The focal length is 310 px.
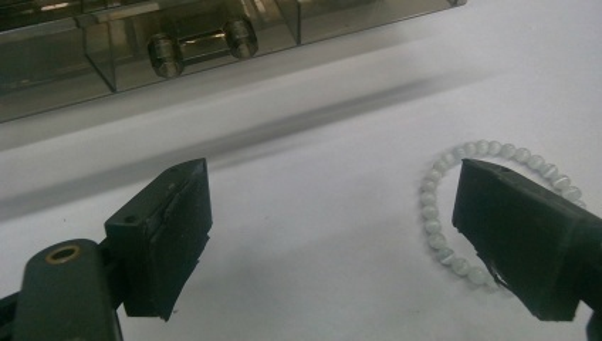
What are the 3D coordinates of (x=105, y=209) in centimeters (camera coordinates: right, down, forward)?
(-8.0, 1.6, 12.5)

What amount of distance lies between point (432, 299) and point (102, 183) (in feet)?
0.453

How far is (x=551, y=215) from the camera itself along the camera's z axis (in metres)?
0.065

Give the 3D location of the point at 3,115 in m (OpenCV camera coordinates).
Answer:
(-0.102, -0.019, 0.105)

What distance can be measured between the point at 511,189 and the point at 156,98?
6.00 inches

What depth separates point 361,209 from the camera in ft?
0.405

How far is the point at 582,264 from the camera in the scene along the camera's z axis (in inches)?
2.49

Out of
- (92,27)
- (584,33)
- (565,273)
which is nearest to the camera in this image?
(565,273)

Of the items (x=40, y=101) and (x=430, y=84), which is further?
(x=430, y=84)

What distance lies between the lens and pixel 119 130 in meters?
0.145

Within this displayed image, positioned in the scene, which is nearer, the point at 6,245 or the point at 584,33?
the point at 6,245

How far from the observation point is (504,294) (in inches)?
4.23

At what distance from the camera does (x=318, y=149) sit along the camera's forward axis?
5.42 inches

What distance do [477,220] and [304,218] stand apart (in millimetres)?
61

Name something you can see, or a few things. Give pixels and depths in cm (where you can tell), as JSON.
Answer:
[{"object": "white tabletop", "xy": [320, 213], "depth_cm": 12.3}, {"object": "pale green beaded bracelet", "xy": [432, 213]}, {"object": "smoky clear plastic box", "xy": [92, 57]}]

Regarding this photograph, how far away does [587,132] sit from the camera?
14.0 cm

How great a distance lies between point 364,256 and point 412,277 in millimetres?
18

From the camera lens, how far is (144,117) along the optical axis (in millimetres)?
148
